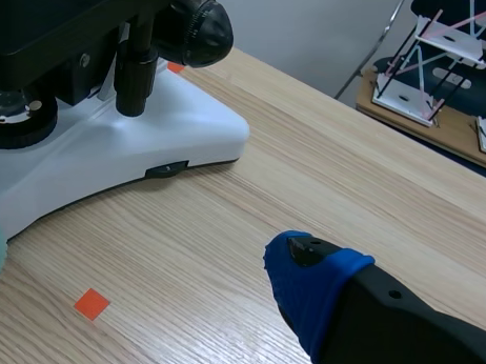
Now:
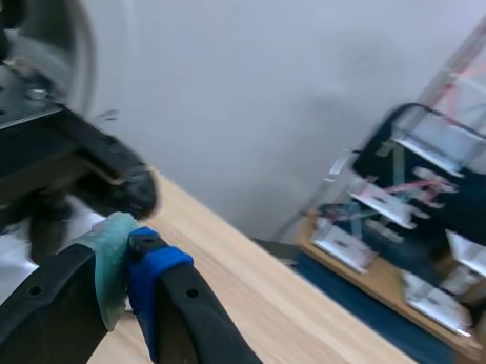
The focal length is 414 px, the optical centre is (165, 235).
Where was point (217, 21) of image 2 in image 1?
out of view
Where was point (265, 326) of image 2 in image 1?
[345, 168]
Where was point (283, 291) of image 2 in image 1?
[358, 134]
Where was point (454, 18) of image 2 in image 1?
out of view
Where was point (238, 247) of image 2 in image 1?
[305, 98]
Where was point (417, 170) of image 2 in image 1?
out of view
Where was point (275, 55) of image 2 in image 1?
out of view
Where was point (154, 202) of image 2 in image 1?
[231, 35]
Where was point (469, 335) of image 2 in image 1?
out of view
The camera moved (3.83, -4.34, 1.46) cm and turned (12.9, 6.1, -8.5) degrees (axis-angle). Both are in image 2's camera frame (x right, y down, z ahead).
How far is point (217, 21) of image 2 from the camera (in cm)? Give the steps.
Match in image 1: out of view, so can't triangulate
Depth by eye ≈ 104.8 cm
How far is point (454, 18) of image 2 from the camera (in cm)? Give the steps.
Match in image 1: out of view, so can't triangulate
Depth by eye ≈ 113.9 cm
